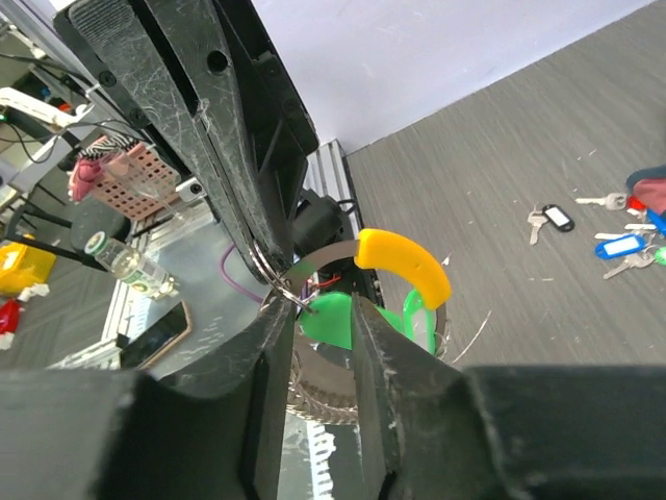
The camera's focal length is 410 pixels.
Query: Which is closer to the camera if you compare pixel column 395, row 380 and pixel column 207, row 136?
Result: pixel column 395, row 380
Query: Tell me the distance between the camera and pixel column 439, row 80. Report lengths in inches. No need to be exact.
Result: Roughly 30in.
Query: whats closer to the camera pixel column 381, row 355 or pixel column 535, row 303
Result: Pixel column 381, row 355, by the look of it.
Query: How far does the camera sit from pixel column 390, row 66? Report lengths in inches. No need to be exact.
Result: Maybe 29in.
Query: quick q: pixel column 433, row 194 under 50in from the cam? Write 1 for yes and 0 for no.
Result: 1
